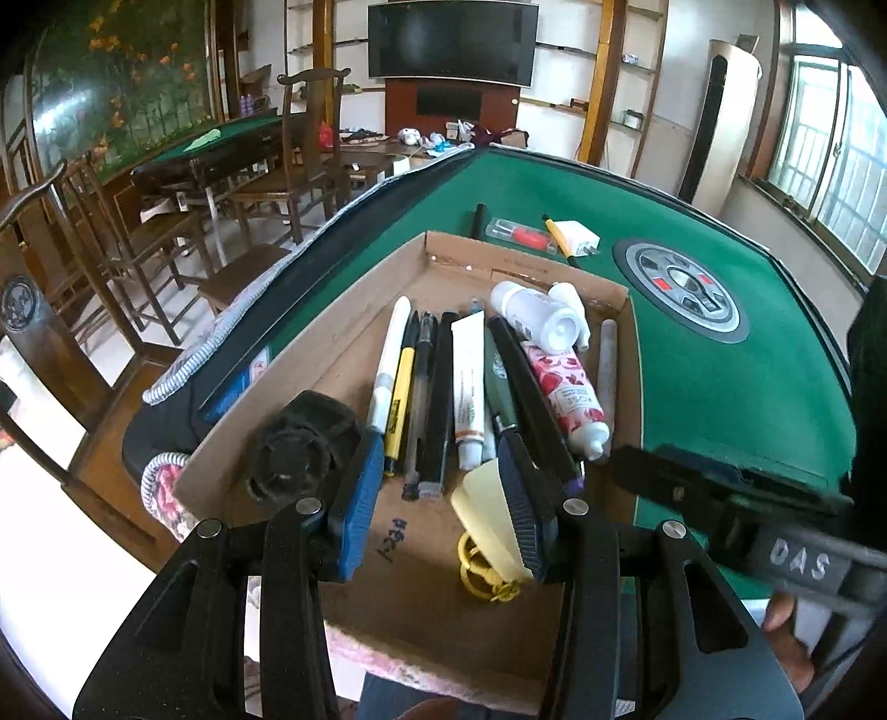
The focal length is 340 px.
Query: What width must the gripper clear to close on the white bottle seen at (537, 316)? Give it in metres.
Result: 0.033 metres.
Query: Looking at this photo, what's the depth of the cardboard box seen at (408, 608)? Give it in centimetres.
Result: 12.5 centimetres.
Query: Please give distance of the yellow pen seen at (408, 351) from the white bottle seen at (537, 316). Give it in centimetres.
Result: 8.8 centimetres.
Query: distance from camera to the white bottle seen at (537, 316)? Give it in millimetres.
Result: 217 millimetres.
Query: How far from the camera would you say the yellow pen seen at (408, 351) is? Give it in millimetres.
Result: 224 millimetres.
